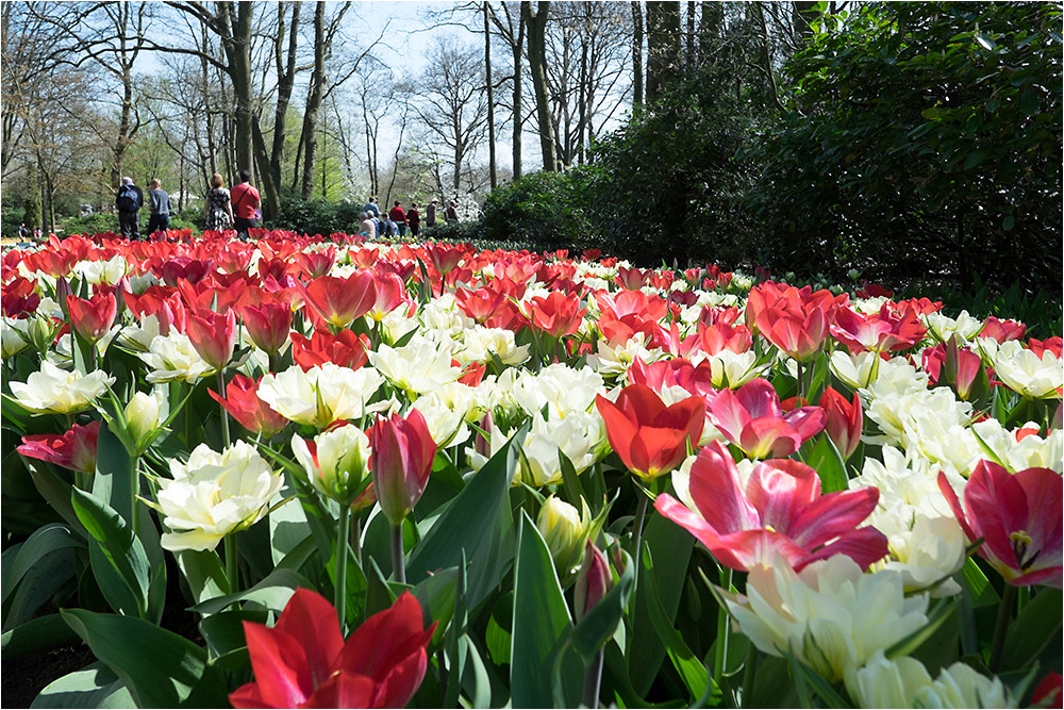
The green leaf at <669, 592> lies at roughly 552 mm from the camera.
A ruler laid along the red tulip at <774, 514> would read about 124 mm.
